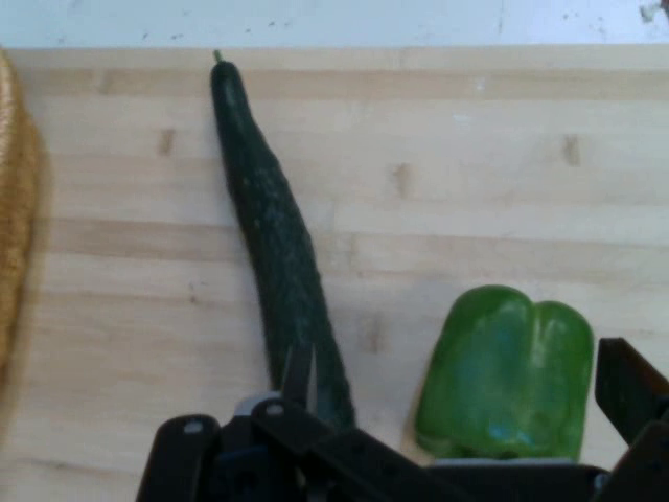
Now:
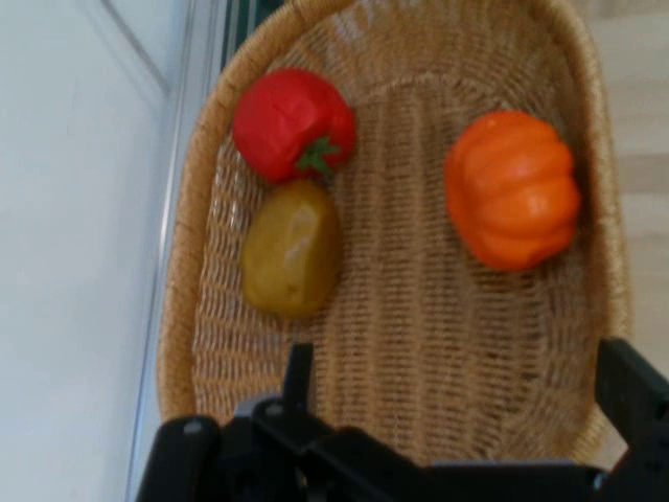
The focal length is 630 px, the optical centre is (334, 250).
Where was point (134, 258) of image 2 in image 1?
out of view
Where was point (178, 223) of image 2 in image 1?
out of view
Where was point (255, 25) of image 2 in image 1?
out of view
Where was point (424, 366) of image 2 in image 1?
out of view
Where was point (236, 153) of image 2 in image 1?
out of view
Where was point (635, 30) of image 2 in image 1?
[123, 110]
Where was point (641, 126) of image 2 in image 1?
[104, 195]
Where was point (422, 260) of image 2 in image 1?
out of view
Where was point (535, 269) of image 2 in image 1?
out of view
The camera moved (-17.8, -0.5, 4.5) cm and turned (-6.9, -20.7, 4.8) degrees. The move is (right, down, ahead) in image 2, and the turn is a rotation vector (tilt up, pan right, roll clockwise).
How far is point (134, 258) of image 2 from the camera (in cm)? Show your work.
Same point in image 1: out of view, so can't triangulate
Depth ≈ 57.7 cm
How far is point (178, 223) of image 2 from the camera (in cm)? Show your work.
Same point in image 1: out of view, so can't triangulate
Depth ≈ 41.5 cm
